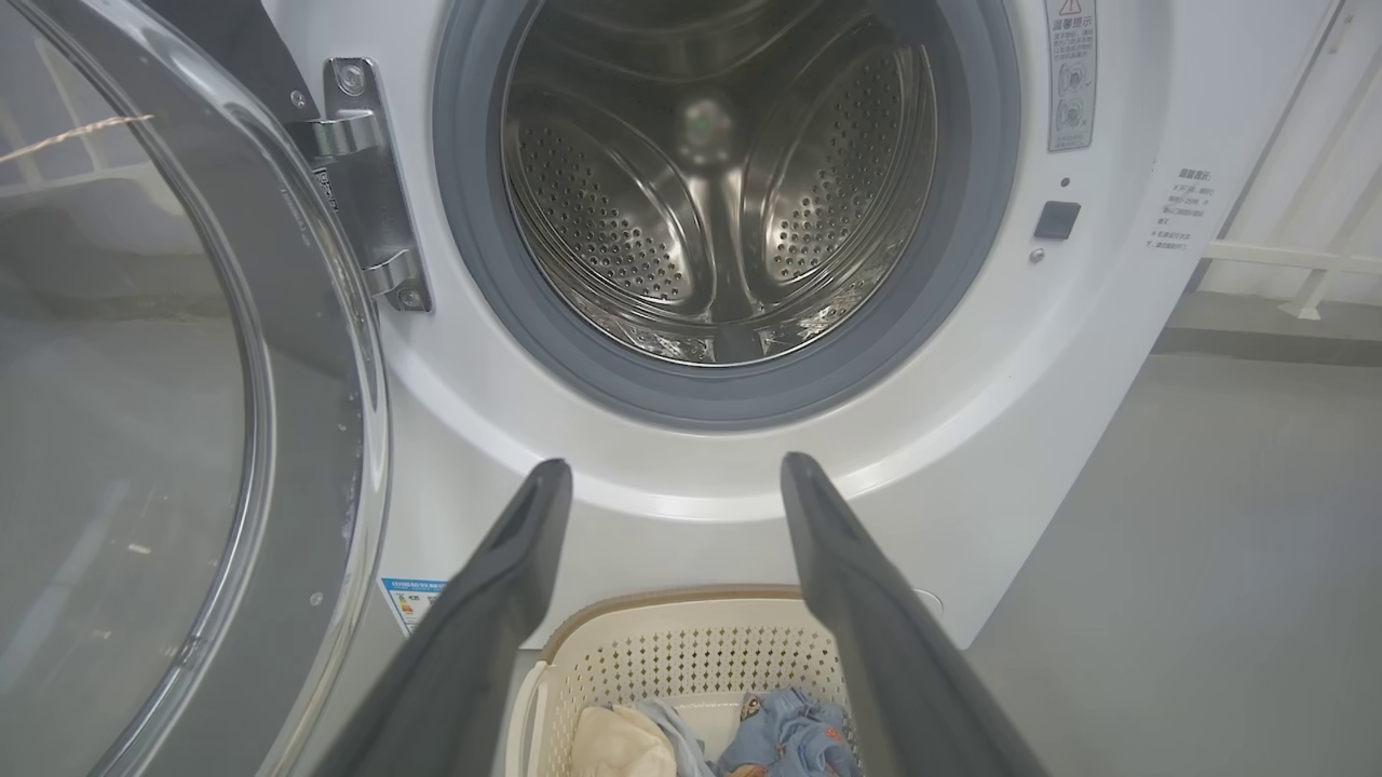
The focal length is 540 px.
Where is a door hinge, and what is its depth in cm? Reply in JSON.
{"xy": [342, 141], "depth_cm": 25.7}
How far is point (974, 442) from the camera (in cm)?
38.6
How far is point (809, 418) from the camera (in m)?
0.395
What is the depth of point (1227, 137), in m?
0.272
